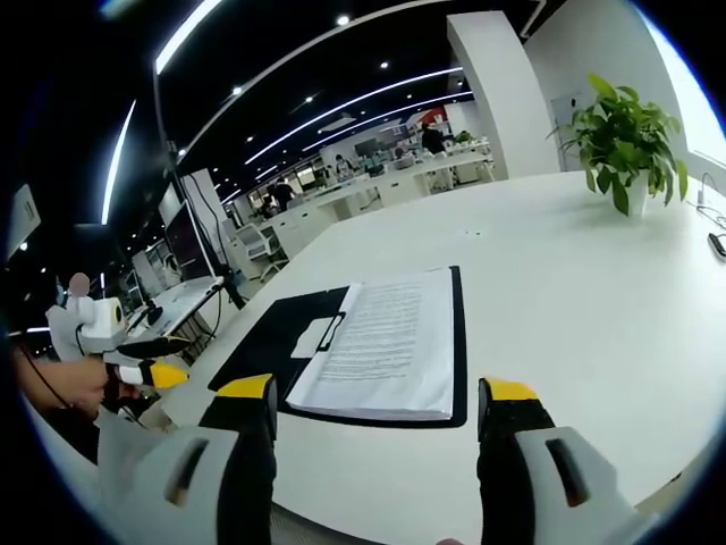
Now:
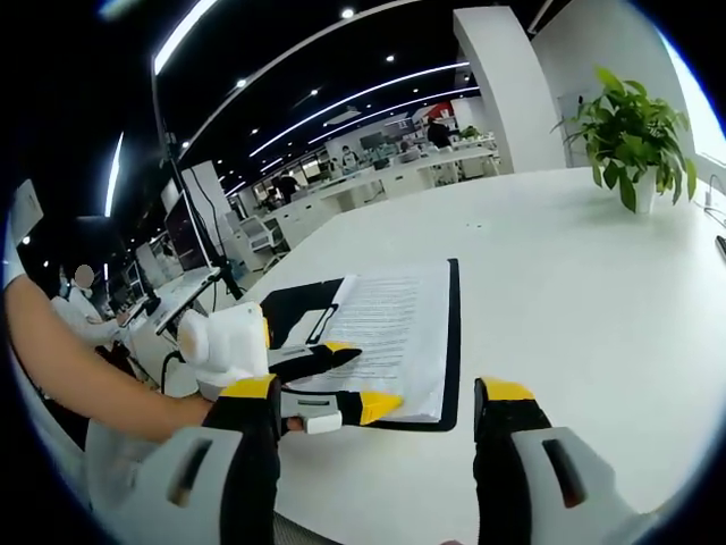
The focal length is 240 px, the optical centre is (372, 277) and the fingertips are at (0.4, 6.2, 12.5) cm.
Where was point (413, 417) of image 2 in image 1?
[424, 414]
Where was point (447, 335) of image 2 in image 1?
[453, 336]
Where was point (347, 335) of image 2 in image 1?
[356, 340]
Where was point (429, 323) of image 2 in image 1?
[435, 325]
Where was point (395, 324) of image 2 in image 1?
[402, 326]
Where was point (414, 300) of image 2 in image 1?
[419, 304]
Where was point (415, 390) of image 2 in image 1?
[425, 389]
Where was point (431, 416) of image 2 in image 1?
[443, 412]
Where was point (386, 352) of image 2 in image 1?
[395, 354]
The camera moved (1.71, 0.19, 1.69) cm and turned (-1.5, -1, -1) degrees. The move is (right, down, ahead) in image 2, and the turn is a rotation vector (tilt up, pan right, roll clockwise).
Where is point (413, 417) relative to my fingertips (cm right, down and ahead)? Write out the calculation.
Same point in image 1: (424, 414)
Lens distortion: too large to triangulate
Depth ~ 19.5 cm
Right of the camera ~ 3.9 cm
Down from the camera ~ 13.1 cm
From the fingertips = (right, down, depth) - fingertips = (3.9, 13.1, 19.5) - (0.4, 6.2, 12.5) = (3.5, 6.9, 7.0) cm
Between the fingers? no
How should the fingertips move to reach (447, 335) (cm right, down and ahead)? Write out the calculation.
Same point in image 1: (453, 336)
Lens distortion: small
With the camera's turn undone = (453, 336) rotated by (1.5, 1, 1) degrees = (456, 331)
Disparity in x = 456 - 447 = 9 px, too small to triangulate
Depth ~ 27.1 cm
Right of the camera ~ 9.0 cm
Down from the camera ~ 6.9 cm
From the fingertips = (right, down, depth) - fingertips = (9.0, 6.9, 27.1) - (0.4, 6.2, 12.5) = (8.6, 0.7, 14.6) cm
Between the fingers? no
